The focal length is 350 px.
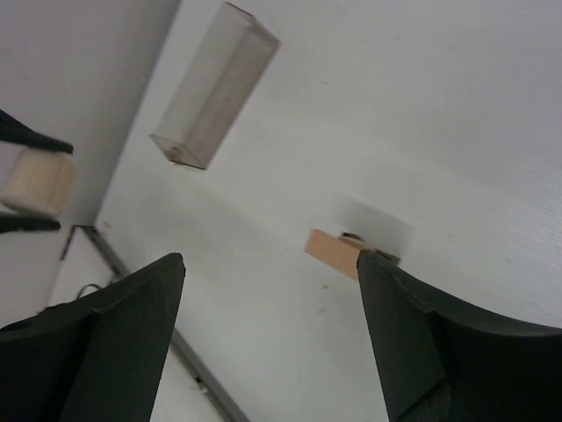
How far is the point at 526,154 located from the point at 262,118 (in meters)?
0.318

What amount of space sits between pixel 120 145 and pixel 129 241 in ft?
0.891

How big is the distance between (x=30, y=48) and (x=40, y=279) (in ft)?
1.643

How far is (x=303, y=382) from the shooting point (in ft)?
1.317

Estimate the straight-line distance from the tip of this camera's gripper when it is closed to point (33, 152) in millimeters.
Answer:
149

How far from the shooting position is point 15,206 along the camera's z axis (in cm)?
18.4

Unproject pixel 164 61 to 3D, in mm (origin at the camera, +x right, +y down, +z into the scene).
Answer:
(-225, -289, 657)

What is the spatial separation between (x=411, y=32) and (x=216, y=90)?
0.293 meters

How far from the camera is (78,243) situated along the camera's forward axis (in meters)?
0.762

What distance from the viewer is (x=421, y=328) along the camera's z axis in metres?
0.081

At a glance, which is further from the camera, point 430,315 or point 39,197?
point 39,197

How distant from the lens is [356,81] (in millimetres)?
411

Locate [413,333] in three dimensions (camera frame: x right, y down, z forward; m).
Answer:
(0.033, 0.030, 0.087)

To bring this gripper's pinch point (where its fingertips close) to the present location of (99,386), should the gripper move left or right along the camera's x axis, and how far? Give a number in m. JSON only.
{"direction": "left", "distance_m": 0.038}

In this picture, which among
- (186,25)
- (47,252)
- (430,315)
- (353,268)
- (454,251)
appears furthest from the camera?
(47,252)

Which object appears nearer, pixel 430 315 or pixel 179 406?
pixel 430 315

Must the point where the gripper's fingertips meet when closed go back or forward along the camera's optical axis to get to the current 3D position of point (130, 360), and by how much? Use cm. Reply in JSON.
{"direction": "back", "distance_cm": 5.2}

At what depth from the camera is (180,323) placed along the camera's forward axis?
21.16 inches

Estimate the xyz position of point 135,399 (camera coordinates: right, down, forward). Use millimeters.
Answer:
(-43, 54, 100)

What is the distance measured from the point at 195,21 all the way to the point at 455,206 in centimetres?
54.6

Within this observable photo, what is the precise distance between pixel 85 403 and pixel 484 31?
1.370ft

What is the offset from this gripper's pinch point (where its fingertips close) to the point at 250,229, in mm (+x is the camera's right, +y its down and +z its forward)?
(-39, 3, 329)

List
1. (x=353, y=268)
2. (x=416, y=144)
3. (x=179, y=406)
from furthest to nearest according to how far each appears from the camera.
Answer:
(x=179, y=406)
(x=416, y=144)
(x=353, y=268)

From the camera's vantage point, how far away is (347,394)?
0.369 metres

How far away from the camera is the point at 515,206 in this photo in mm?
303

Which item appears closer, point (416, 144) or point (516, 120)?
point (516, 120)

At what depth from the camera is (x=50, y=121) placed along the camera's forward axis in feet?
2.215
